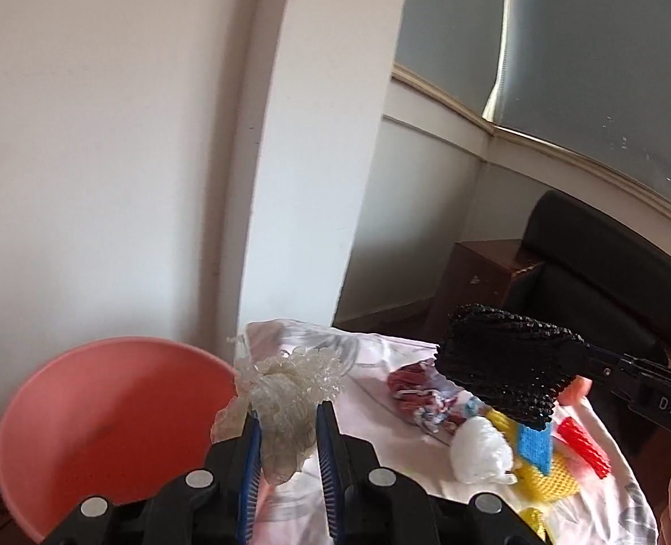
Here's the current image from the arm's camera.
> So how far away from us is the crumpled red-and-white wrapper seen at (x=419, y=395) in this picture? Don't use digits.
thirteen inches
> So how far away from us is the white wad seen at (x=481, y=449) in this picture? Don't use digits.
ten inches
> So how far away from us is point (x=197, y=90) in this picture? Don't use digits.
twenty inches
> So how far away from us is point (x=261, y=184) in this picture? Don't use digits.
twenty-two inches
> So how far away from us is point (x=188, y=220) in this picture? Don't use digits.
twenty-four inches
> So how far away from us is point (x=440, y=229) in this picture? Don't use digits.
sixty inches
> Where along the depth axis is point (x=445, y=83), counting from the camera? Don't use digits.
forty-four inches
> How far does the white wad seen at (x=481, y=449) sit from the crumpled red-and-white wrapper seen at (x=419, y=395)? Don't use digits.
four inches
